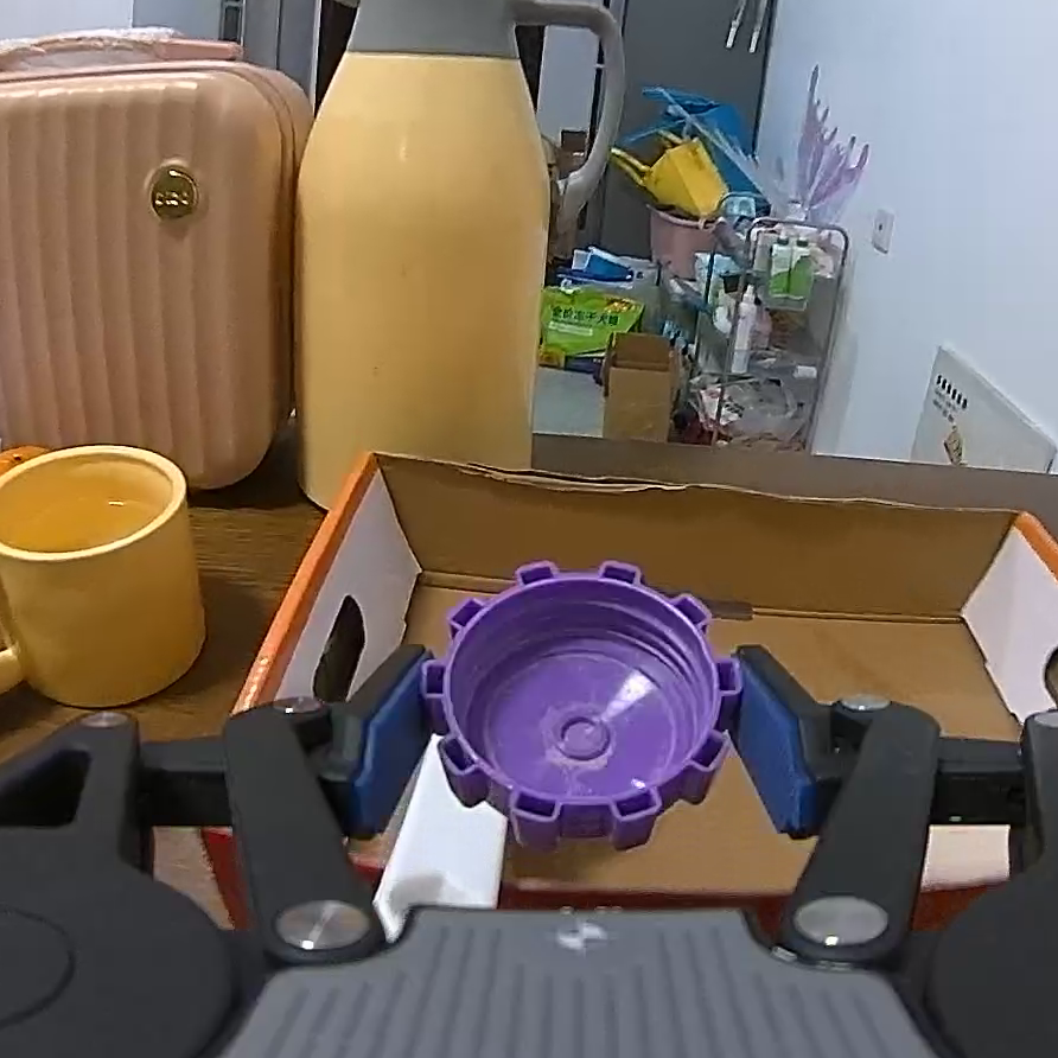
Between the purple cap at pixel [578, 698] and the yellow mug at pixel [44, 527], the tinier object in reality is the purple cap.
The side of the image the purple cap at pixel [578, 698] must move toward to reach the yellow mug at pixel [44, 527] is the left.
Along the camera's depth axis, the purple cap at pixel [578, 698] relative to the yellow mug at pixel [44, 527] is closer.
